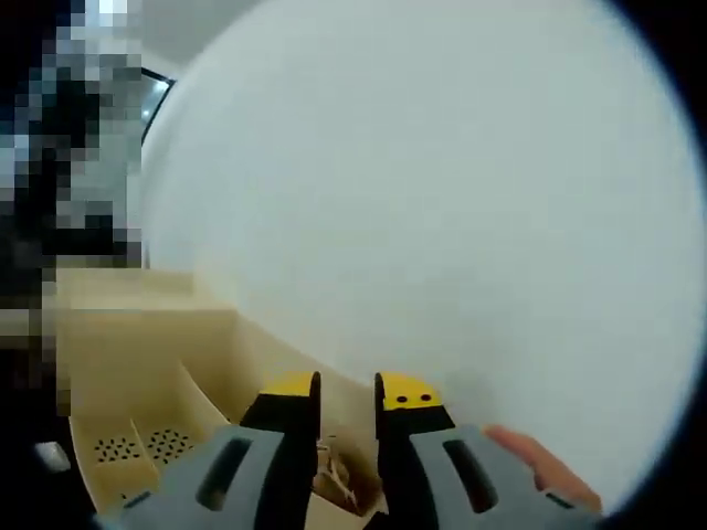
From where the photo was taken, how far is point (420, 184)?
14.5cm

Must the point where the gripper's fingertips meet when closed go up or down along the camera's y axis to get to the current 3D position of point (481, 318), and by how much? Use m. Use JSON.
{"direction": "up", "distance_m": 0.023}

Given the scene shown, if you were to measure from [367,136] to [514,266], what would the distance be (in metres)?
0.144

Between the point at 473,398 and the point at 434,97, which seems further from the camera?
the point at 434,97

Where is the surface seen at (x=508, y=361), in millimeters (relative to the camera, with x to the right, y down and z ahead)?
(95, 59, 108)

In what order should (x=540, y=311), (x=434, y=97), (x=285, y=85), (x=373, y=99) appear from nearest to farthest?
(x=540, y=311)
(x=434, y=97)
(x=373, y=99)
(x=285, y=85)

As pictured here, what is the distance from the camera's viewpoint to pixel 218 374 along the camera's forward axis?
0.676 feet

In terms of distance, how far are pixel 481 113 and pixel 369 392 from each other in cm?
21.7

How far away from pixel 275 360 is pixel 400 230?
6.01 inches

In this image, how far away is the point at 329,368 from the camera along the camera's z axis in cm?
16.6

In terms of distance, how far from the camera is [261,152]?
9.26 inches

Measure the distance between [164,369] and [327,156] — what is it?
253 mm

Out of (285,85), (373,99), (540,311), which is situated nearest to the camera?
(540,311)

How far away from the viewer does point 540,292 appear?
0.339 feet

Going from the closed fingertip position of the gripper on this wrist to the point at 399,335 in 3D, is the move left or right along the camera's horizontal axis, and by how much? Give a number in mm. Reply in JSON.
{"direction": "right", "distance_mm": 20}

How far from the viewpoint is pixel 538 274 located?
0.105 m

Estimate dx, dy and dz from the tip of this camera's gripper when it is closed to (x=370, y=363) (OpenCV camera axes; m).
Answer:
(0.003, 0.015, 0.024)

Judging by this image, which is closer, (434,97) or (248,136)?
(434,97)

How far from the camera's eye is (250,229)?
0.745 feet

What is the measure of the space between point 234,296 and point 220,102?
16.80 inches

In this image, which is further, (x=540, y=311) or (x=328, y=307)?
(x=328, y=307)

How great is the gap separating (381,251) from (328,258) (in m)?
0.043

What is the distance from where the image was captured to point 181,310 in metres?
0.174

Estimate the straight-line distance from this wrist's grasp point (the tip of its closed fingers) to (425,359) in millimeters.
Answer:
37

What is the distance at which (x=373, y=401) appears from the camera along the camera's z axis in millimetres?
140

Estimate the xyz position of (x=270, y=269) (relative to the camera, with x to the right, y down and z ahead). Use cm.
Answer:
(-7.4, 0.6, 20.6)

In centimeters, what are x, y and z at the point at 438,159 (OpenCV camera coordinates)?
(5.9, -7.1, 14.0)
